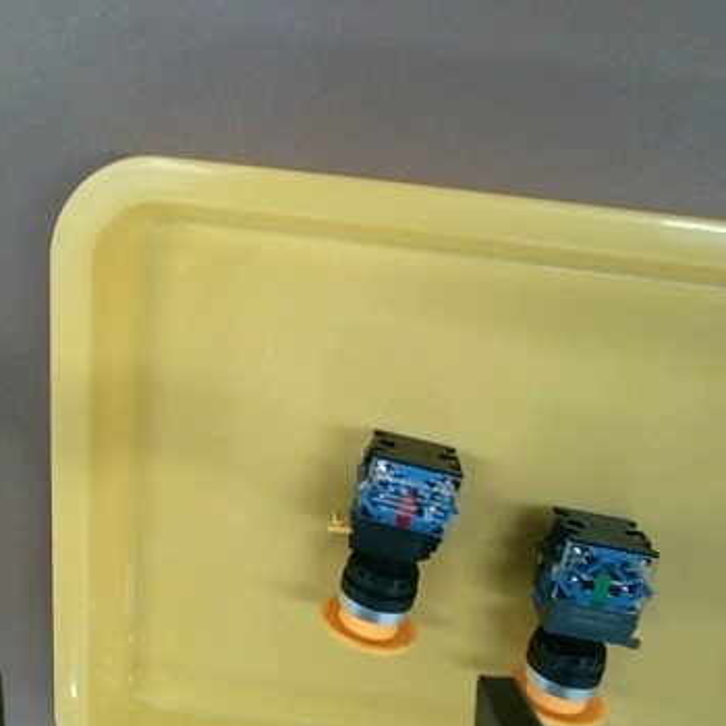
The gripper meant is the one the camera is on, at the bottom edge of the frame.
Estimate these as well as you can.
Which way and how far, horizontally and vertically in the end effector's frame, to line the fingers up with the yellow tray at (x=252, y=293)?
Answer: left 0.5 cm, up 8.3 cm
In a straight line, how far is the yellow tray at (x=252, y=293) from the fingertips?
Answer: 16.4 cm
